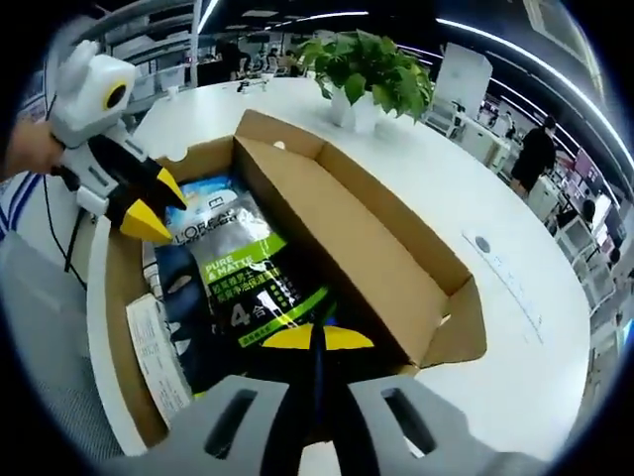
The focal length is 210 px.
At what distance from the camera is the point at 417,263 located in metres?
0.23

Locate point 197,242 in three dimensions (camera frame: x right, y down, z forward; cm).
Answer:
(-10.7, 0.7, 16.5)

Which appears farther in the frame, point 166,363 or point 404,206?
point 404,206

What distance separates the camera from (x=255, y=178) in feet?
0.65

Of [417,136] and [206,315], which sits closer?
[206,315]

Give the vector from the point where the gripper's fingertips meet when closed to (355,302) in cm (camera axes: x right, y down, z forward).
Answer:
(1.1, -1.4, -0.9)

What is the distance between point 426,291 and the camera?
0.18m

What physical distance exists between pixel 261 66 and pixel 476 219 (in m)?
5.92

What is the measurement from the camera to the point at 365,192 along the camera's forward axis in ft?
0.92

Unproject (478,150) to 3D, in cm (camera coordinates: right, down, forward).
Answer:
(214.8, -112.1, 199.1)

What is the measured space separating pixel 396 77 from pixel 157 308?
574mm

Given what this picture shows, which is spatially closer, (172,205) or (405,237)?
(172,205)

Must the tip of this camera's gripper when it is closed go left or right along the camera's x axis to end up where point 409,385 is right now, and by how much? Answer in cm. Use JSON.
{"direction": "right", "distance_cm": 1.8}

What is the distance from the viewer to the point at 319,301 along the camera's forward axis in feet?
0.44

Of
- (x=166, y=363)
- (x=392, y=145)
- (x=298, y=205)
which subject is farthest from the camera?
(x=392, y=145)

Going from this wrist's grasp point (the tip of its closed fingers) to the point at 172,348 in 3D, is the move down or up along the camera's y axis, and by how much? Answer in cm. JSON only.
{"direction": "down", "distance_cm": 1.9}

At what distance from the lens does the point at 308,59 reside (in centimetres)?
39.6

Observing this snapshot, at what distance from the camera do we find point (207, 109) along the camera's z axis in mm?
592

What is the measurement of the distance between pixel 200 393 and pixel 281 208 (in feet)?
0.48

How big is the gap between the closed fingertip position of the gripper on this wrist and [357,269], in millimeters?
36

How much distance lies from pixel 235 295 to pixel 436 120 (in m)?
3.34

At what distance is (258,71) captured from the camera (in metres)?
4.05

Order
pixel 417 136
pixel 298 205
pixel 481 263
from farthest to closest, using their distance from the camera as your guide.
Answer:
pixel 417 136, pixel 481 263, pixel 298 205

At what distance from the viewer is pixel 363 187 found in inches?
11.10

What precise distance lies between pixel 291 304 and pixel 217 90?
123.5 cm

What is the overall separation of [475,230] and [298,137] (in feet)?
1.19

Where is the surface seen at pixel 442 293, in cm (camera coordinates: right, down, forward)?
(14.1, 6.6, 19.9)
